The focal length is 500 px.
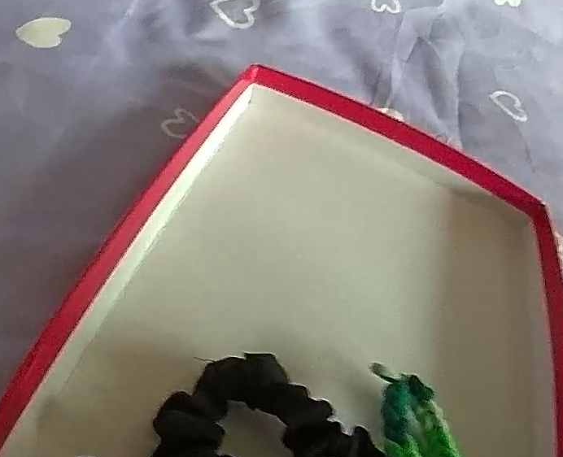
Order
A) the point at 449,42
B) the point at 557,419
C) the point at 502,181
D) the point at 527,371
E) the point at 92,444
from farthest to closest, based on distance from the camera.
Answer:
the point at 449,42 → the point at 502,181 → the point at 527,371 → the point at 557,419 → the point at 92,444

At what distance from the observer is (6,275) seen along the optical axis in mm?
177

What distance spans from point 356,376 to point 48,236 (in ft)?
0.464

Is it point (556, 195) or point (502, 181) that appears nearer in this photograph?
point (502, 181)

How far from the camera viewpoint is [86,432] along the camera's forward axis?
0.145 metres

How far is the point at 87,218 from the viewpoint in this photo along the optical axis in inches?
8.24

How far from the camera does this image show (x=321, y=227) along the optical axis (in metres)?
0.254

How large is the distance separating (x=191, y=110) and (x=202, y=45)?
0.082 m

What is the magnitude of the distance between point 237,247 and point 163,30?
0.662 ft

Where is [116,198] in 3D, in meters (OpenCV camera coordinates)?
(-0.074, -0.015, 0.222)

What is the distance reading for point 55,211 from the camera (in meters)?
0.206

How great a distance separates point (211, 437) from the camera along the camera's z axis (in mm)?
141

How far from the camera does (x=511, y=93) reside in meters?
0.421

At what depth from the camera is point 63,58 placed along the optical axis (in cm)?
28.6

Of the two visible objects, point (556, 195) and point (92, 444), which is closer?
point (92, 444)

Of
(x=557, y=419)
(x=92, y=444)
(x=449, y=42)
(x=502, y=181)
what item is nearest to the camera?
(x=92, y=444)

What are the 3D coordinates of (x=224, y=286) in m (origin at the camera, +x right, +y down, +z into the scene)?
(-0.024, 0.024, 0.208)

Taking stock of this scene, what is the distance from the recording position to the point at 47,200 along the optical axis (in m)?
0.209

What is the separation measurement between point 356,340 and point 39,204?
0.152 meters

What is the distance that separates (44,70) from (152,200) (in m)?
0.144

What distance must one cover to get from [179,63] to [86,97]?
7.5 cm

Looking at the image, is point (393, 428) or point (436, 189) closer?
point (393, 428)

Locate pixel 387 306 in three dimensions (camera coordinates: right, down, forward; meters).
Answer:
(0.050, 0.035, 0.231)
